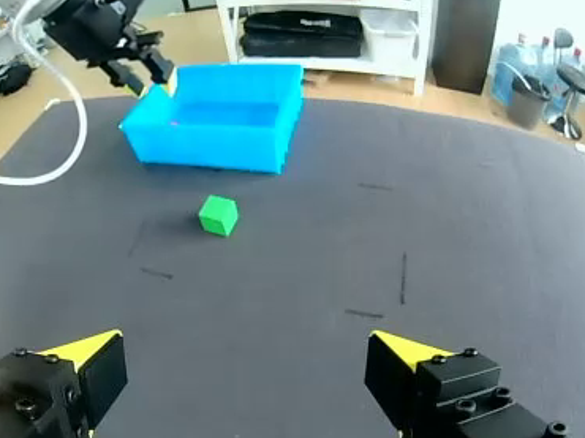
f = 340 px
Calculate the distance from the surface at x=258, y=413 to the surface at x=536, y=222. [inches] 15.4 inches
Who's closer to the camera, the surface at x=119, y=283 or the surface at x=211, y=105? the surface at x=119, y=283
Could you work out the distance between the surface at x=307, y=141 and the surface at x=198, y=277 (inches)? 9.4 inches
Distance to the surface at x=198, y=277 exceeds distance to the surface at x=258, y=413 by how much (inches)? 3.5 inches
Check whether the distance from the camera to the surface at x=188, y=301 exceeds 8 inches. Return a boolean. true
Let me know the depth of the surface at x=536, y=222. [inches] 13.7 inches
